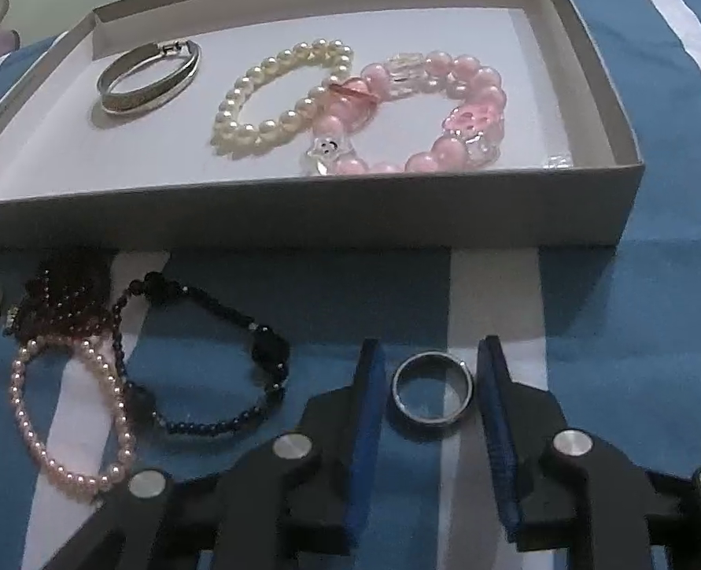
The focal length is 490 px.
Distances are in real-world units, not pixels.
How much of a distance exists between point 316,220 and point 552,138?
9.9cm

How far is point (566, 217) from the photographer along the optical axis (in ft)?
0.427

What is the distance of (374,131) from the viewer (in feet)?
0.609

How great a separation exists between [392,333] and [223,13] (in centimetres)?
26.1

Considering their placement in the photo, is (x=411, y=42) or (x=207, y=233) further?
(x=411, y=42)

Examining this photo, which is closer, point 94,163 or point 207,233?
point 207,233

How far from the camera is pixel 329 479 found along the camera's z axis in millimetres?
78

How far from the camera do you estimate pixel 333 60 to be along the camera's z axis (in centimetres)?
22.0

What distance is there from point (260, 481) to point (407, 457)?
0.055 metres

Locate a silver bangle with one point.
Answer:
(150, 78)

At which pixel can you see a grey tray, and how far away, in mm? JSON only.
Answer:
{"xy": [276, 216], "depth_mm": 145}

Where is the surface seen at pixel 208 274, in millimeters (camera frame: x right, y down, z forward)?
(-50, -3, 165)

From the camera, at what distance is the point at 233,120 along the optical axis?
20.4 cm

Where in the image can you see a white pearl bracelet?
(276,94)

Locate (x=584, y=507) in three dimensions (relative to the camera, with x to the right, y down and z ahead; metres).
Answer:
(0.034, 0.035, 0.062)

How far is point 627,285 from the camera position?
0.430ft

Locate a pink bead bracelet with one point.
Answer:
[433, 117]

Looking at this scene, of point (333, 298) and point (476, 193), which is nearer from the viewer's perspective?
point (476, 193)

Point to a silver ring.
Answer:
(433, 393)

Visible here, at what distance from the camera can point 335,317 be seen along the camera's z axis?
14.6cm

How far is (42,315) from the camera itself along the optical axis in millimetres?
165

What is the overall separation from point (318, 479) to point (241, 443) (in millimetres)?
57
